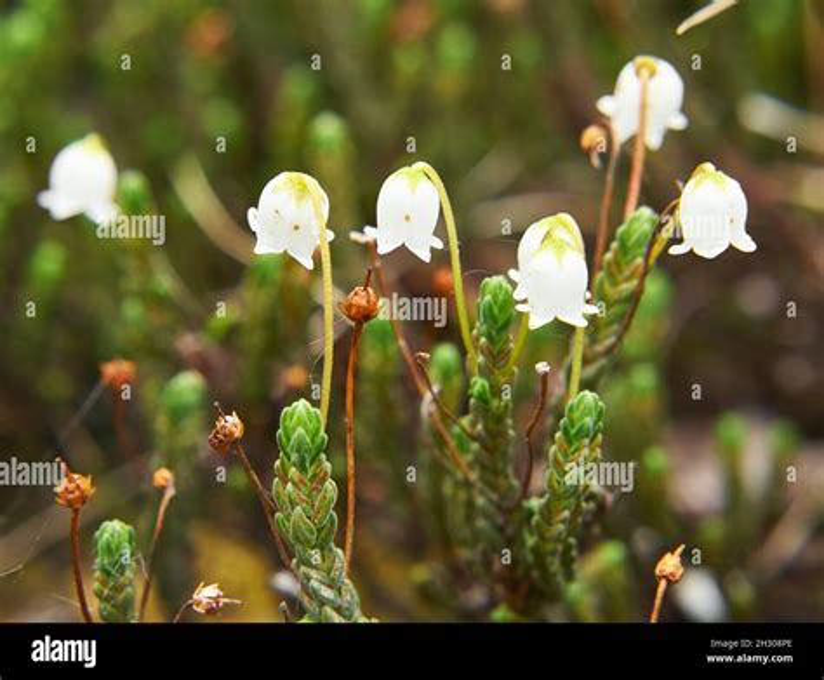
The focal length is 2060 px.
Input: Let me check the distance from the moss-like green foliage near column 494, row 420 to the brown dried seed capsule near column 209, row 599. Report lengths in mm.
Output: 28 millimeters
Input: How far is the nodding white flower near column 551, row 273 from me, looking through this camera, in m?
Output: 0.157 meters
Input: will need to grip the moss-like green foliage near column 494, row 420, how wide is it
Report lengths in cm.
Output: 0.3 centimeters
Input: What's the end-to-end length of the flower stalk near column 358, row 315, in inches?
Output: 0.9 inches
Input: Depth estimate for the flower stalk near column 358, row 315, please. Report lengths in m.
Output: 0.159 meters
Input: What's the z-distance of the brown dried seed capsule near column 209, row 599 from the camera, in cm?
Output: 16.2 centimeters
